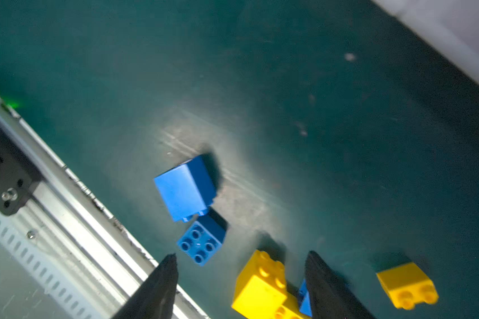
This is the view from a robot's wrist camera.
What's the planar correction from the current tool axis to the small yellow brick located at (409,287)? Shift 141 mm to the right and 69 mm down.
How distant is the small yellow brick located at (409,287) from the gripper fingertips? Around 160 mm, I'd say.
